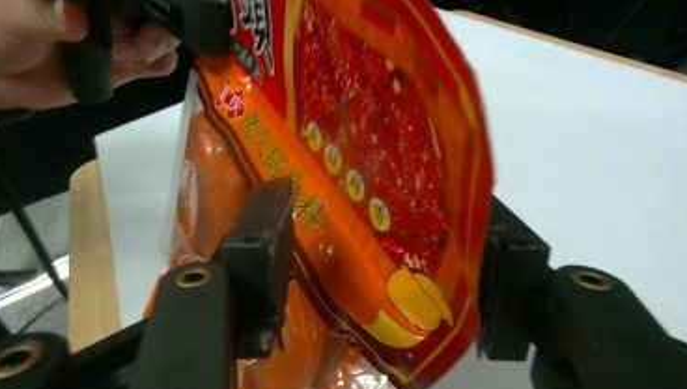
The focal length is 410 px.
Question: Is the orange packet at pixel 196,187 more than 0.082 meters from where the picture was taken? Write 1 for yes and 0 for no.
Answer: 1

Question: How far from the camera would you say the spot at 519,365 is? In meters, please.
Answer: 0.21 meters.

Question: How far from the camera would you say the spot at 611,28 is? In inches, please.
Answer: 51 inches.

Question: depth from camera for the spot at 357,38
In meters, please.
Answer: 0.11 meters.

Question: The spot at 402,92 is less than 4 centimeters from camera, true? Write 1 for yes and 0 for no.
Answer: 0

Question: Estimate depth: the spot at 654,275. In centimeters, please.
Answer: 24 centimeters.

